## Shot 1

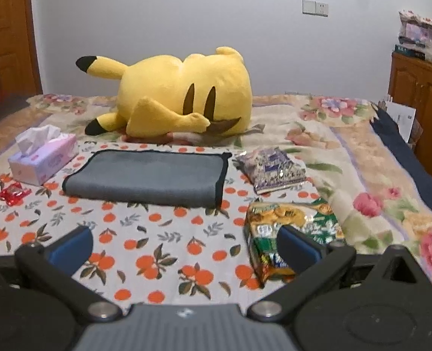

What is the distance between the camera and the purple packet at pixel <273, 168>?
21.7 inches
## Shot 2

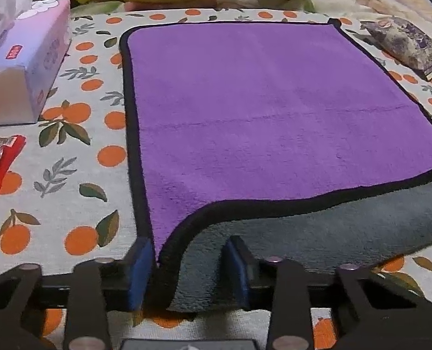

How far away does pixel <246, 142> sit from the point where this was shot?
10.0 inches
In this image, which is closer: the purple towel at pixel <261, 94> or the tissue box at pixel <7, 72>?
The tissue box
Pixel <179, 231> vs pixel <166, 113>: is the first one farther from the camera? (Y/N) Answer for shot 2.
N
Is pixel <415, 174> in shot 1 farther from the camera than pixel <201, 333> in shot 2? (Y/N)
Y
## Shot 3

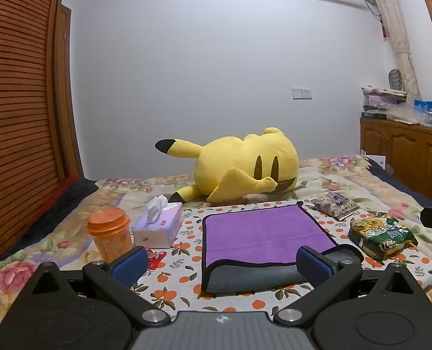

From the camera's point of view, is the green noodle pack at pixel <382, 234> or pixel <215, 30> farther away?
Pixel <215, 30>
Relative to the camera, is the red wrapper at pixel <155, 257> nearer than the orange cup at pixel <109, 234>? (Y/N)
N
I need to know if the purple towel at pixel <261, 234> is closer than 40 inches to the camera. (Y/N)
Y
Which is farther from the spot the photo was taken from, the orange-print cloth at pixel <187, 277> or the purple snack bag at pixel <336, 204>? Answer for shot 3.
The purple snack bag
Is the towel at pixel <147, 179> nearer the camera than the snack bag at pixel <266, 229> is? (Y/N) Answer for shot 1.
N
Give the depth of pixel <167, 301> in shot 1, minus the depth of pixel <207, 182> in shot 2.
3.5 inches
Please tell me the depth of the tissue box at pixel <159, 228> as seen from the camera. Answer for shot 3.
19.8 inches
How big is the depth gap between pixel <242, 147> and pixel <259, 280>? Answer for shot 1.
15.5 inches
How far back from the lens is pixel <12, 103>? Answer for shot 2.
9.2 inches
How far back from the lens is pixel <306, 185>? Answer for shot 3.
35.3 inches
